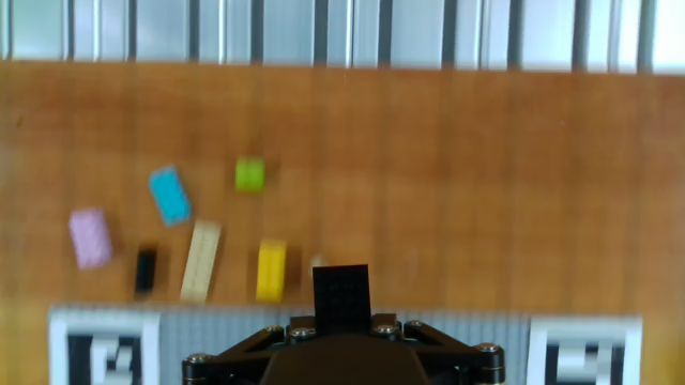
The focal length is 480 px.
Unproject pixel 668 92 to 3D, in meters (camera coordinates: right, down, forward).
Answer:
(0.194, -0.065, 0.292)

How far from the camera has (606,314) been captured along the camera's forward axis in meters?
0.299

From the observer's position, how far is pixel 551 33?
29.2 centimetres

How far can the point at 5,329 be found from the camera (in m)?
0.312

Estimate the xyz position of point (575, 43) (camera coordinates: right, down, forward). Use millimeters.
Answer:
(137, -94, 292)

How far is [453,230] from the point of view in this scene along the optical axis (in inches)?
11.79

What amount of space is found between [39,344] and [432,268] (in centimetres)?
25.8

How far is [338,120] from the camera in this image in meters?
0.299

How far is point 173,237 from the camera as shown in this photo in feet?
1.003

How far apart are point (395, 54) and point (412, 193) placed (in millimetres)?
86

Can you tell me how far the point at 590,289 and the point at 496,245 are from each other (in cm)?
6.3

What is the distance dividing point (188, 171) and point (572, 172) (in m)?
0.237

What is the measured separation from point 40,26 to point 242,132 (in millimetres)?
143

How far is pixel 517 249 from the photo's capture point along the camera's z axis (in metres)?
0.299

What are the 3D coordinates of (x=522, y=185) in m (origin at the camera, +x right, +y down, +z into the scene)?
(0.108, -0.009, 0.297)

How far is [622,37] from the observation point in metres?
0.291

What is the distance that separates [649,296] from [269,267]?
23.5cm

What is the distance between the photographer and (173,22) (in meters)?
0.299
